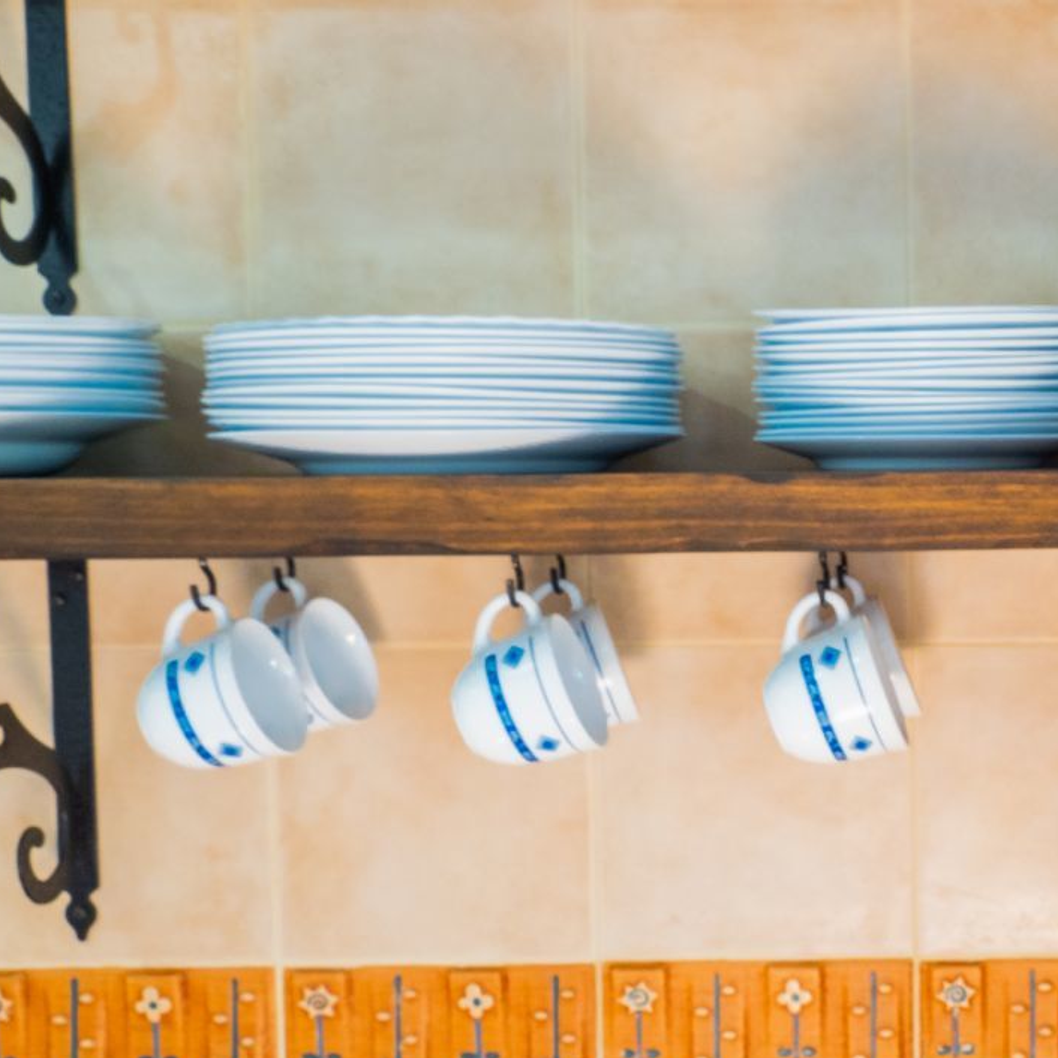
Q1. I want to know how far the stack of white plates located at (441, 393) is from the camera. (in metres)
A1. 1.41

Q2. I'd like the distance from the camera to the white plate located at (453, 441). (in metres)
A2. 1.41

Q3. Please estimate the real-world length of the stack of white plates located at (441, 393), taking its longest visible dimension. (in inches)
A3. 10

